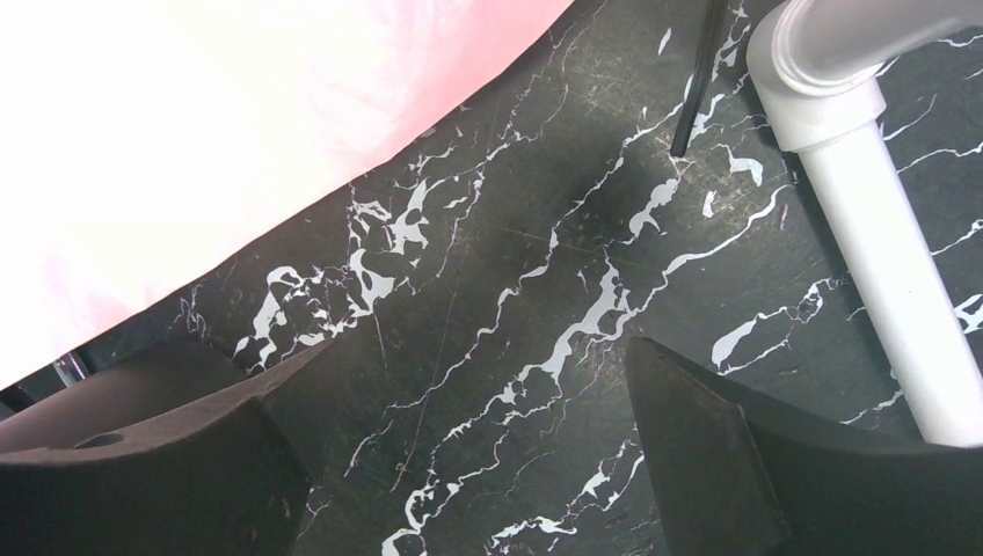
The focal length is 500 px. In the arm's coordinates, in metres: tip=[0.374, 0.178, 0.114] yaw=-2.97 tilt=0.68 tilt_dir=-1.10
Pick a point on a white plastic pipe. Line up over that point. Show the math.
White plastic pipe: at (847, 165)
Where the gripper would land: (519, 274)
Offset right in the image ≈ 0.122 m
Offset up in the image ≈ 0.051 m
Image right, in the arm's axes = (cos(yaw), sin(yaw)) = (cos(-2.97), sin(-2.97)) = (-0.985, -0.171)
Image up, in the arm's axes = (-sin(yaw), cos(yaw)) = (0.171, -0.985)
Move = offset right × image right + offset up × image up = 0.122 × (-0.985, -0.171) + 0.051 × (0.171, -0.985) = (-0.111, -0.071) m
New position = tip + move = (0.374, 0.178) + (-0.111, -0.071) = (0.263, 0.107) m
Distance to move = √((-0.111)² + (-0.071)²) = 0.132 m
Lined up to begin with (within 0.02 m)? 0.132 ≥ 0.02, so no
